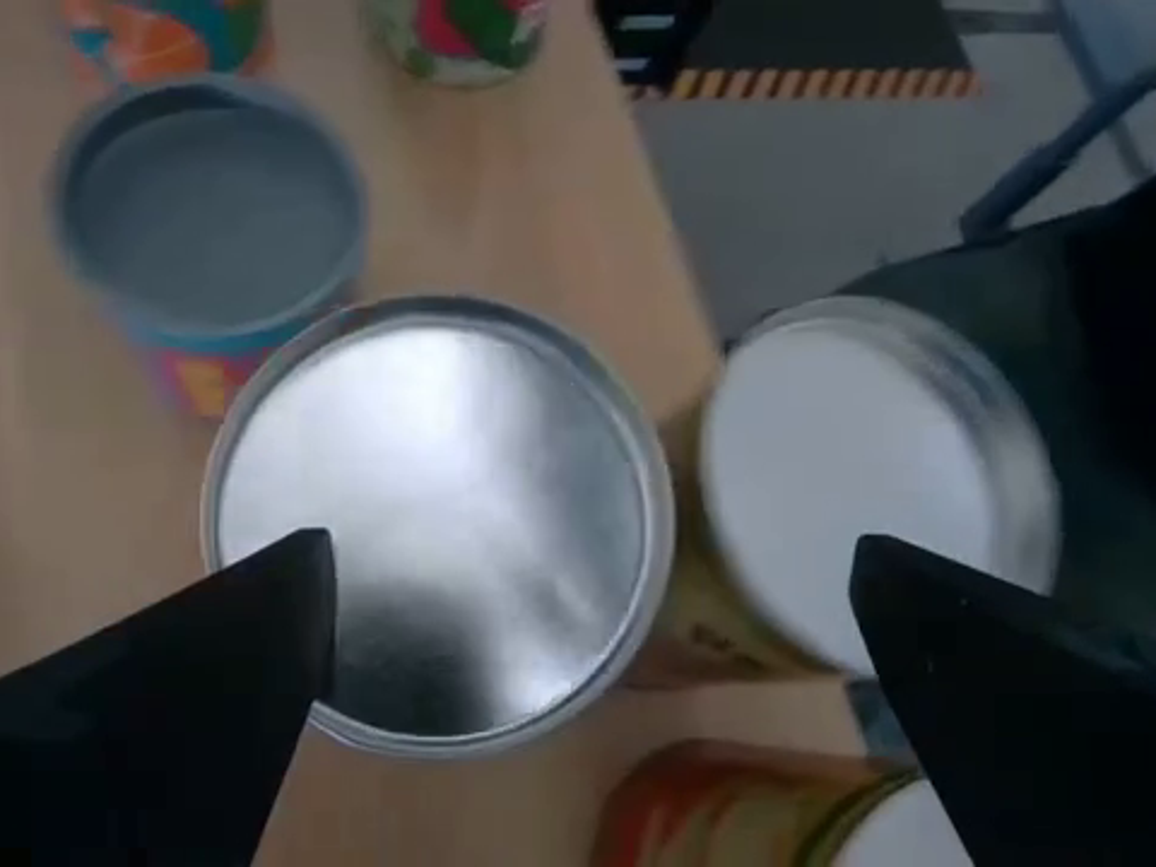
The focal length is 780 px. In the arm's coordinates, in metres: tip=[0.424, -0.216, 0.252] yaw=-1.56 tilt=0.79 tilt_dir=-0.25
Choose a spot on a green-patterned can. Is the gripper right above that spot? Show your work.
Green-patterned can: pixel (466, 44)
Going straight down, the gripper lands at: (582, 595)
Error right in the image ≈ -0.016 m
Error up in the image ≈ 0.176 m
Image right, in the arm's axes = (cos(yaw), sin(yaw)) = (cos(-1.56), sin(-1.56)) = (0.011, -1.000)
Image up, in the arm's axes = (-sin(yaw), cos(yaw)) = (1.000, 0.011)
Move = error right × image right + error up × image up = -0.016 × (0.011, -1.000) + 0.176 × (1.000, 0.011) = (0.176, 0.018) m
Goal = tip + move = (0.424, -0.216) + (0.176, 0.018) = (0.600, -0.198) m
Length of the move = √(0.176² + 0.018²) = 0.177 m
Lined up (within 0.02 m)? 0.177 ≥ 0.02, so no
